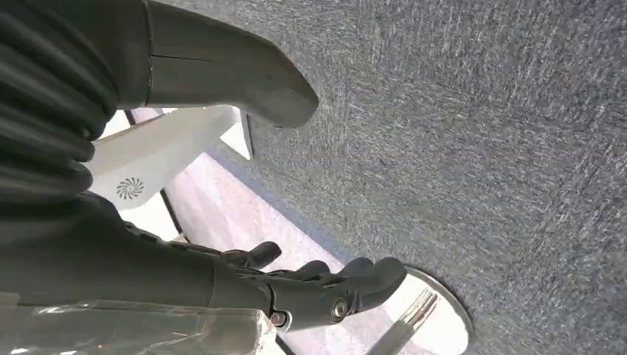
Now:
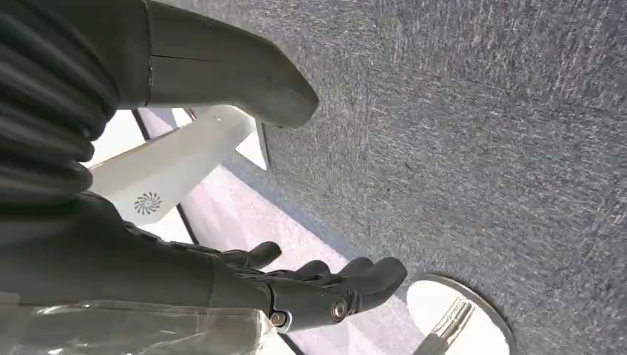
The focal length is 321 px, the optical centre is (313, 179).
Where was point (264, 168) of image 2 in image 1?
[247, 157]
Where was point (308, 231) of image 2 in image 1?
[289, 221]
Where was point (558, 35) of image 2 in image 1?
[515, 48]
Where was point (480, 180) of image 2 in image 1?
[447, 178]
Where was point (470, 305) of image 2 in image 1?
[436, 295]
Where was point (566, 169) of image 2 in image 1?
[520, 171]
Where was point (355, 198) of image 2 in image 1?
[333, 190]
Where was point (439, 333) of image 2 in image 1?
[406, 321]
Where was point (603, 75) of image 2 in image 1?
[552, 87]
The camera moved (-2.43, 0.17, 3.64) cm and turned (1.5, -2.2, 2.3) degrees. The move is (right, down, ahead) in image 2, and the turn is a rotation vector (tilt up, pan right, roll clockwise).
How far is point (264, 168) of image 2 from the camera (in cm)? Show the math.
Match in image 1: (247, 157)
Lens distortion: small
Corrected for the turn = (247, 157) rotated by (-1.5, 2.2, -2.3) degrees = (259, 168)
Shift in x = 259 - 264 = -5 px, too small to triangulate
Depth ~ 137.4 cm
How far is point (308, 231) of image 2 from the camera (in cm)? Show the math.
Match in image 1: (289, 221)
Lens distortion: small
Corrected for the turn = (289, 221) rotated by (-1.5, 2.2, -2.3) degrees = (303, 230)
Shift in x = 303 - 308 = -5 px, too small to triangulate
Depth ~ 142.0 cm
